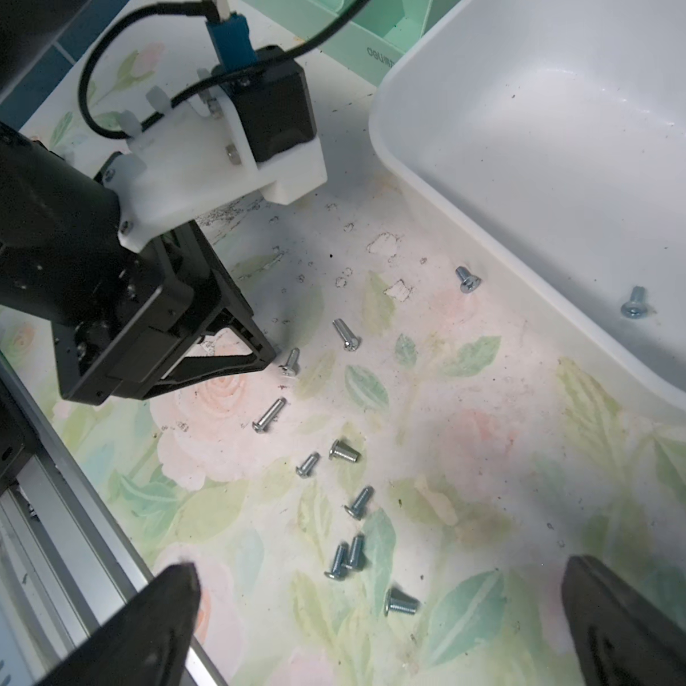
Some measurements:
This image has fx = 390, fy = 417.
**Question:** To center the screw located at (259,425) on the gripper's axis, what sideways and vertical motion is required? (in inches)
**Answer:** Aligning the claw with the screw located at (259,425) in the gripper's own frame takes 2.8 inches left and 2.4 inches down.

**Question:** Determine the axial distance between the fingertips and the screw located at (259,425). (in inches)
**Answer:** That'd be 5.5 inches.

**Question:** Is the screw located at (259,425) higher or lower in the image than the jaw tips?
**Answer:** In the image, the screw located at (259,425) appears higher than the jaw tips.

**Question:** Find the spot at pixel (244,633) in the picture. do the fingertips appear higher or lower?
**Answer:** The fingertips are higher in the picture.

